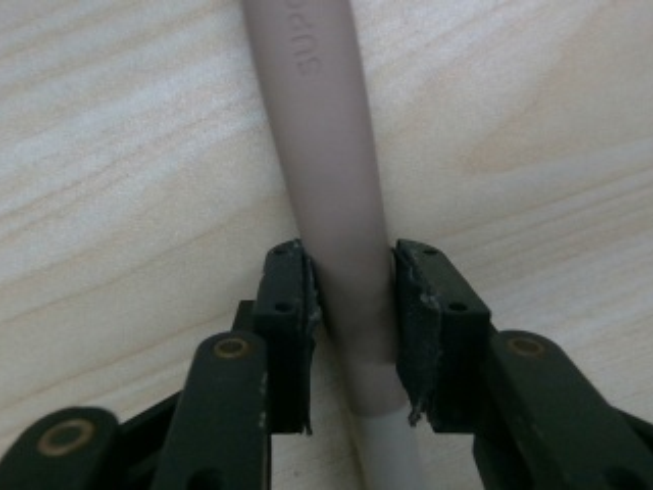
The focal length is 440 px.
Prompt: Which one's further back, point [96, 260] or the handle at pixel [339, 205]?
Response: I think point [96, 260].

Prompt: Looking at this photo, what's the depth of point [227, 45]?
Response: The camera is 0.107 metres from point [227, 45].

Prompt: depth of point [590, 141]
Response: 0.116 metres from the camera.

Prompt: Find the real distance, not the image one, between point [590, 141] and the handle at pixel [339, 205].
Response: Just about 0.075 metres.

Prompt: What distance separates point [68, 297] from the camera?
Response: It's roughly 0.110 metres from the lens.

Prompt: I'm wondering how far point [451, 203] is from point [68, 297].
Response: roughly 0.101 metres

